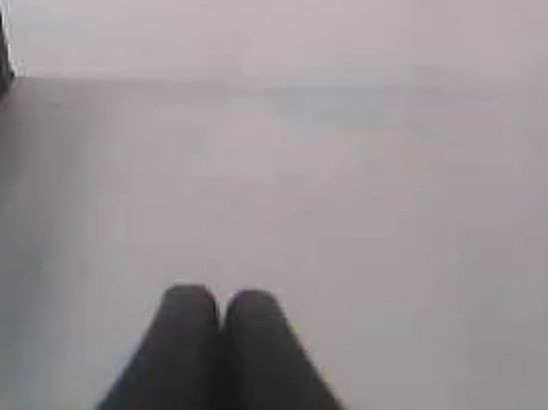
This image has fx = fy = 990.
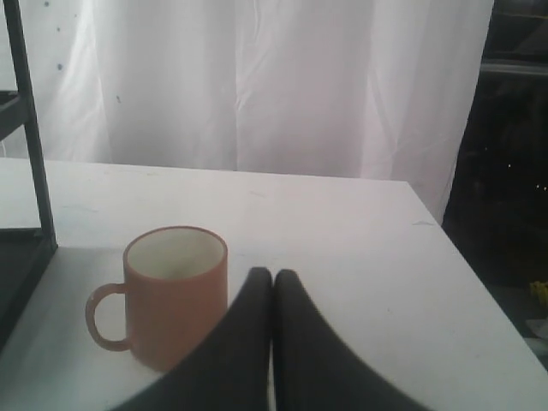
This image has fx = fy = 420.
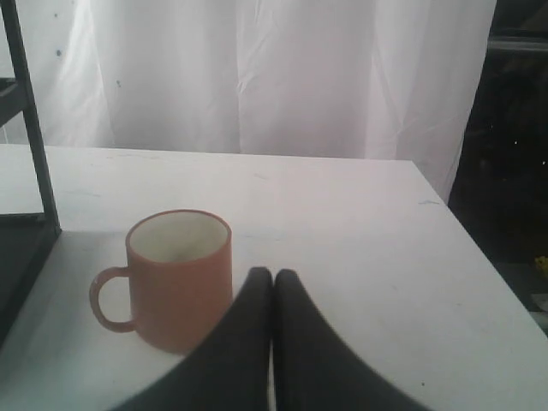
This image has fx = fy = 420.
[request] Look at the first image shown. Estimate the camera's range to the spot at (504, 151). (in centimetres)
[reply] 45.1
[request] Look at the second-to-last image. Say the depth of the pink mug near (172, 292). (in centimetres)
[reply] 30.8
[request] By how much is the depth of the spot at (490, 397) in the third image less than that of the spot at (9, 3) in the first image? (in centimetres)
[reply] 26.6
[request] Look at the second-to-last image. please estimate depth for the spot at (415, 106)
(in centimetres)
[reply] 79.9
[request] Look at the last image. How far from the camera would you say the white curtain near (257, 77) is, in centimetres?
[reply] 76.7
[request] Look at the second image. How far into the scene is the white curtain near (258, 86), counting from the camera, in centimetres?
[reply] 77.2
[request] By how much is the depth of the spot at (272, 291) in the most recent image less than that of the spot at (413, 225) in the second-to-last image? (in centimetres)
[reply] 50.4
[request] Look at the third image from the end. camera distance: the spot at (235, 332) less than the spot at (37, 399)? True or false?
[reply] True
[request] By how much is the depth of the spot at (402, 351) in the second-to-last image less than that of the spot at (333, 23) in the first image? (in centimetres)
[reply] 17.7
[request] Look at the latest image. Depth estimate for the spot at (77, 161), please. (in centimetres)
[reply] 67.7
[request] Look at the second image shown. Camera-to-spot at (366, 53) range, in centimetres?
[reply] 75.6
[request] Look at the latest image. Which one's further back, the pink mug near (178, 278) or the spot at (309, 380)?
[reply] pink mug near (178, 278)
